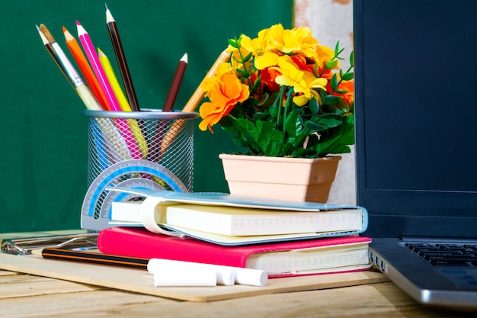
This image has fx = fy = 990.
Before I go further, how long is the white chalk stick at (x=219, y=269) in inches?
3.2
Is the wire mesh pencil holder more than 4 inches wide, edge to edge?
No
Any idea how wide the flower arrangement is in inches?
4.9
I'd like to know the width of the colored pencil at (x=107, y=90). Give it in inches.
0.3
